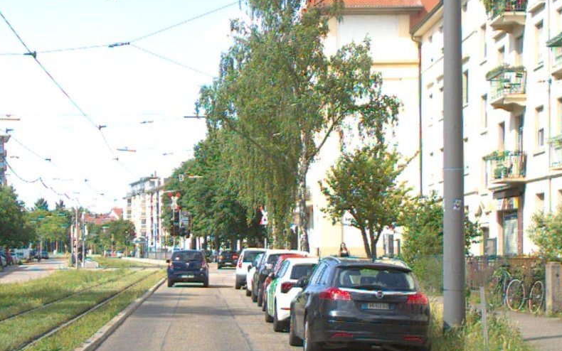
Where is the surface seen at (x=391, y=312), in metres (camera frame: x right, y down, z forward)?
(1.55, 1.85, 16.27)

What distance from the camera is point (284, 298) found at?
74.5 ft

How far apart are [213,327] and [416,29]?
49558mm

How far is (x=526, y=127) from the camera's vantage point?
4805 cm

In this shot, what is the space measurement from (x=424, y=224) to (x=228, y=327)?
65.3 ft

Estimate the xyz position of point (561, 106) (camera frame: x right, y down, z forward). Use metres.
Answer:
(10.39, -2.43, 43.92)

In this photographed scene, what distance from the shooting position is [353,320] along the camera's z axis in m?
15.9

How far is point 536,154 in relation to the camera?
153ft

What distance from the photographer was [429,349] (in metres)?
16.7

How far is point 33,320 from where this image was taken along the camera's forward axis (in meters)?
22.2

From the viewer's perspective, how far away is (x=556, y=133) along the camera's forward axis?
133 feet

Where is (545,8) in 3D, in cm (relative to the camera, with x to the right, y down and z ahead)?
(1013, -607, 4547)

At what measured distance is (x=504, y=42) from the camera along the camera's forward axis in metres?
52.0

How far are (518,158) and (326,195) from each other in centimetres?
2113

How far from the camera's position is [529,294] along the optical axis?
25.5m

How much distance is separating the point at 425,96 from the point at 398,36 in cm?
398

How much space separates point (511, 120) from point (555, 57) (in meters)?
8.95
